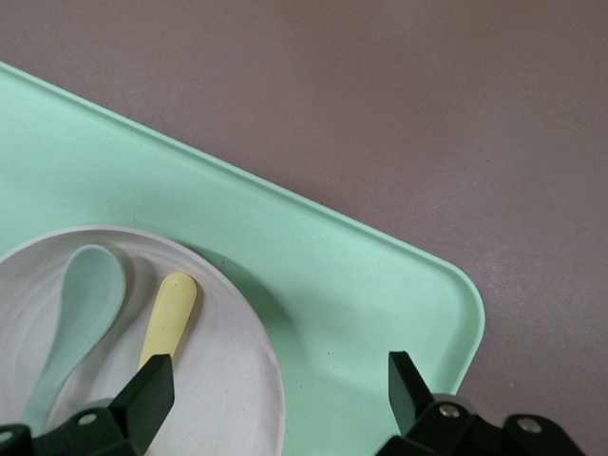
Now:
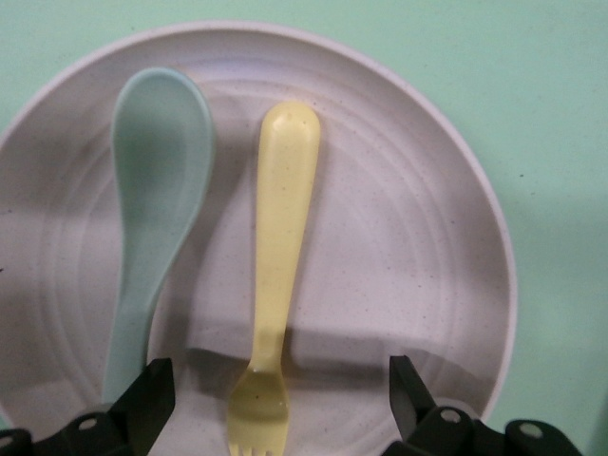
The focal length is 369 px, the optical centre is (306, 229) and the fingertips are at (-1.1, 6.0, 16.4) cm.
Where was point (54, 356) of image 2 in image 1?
out of view
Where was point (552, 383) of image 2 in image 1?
out of view
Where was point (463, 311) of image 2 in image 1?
[263, 434]
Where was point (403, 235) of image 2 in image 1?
[239, 371]
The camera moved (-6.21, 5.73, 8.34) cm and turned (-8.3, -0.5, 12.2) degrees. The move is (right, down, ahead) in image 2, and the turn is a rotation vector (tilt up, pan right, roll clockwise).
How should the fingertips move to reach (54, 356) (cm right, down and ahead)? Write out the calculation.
Same point in image 1: out of view, so can't triangulate
Depth by eye ~ 15.5 cm
Right of the camera = (x - centre x) * depth / focal length = (54 - 306) * 15.5 / 369 = -10.6 cm
Down from the camera = (y - centre y) * depth / focal length = (356 - 229) * 15.5 / 369 = 5.3 cm
From the fingertips = (right, down, depth) - fingertips = (-10.6, 5.3, 15.5) - (-1.1, 6.0, 16.4) = (-9.5, -0.7, -0.9) cm
Would the fingertips close on that exact spot? no
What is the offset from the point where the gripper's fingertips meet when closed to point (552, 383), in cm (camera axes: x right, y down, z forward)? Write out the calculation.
Same point in image 1: out of view, so can't triangulate
Depth by eye ~ 15.5 cm
Right of the camera ~ 10.5 cm
Down from the camera ~ 6.6 cm
From the fingertips = (right, down, depth) - fingertips = (10.5, 6.6, 15.5) - (-1.1, 6.0, 16.4) = (11.6, 0.6, -0.9) cm
Would the fingertips close on that exact spot? no
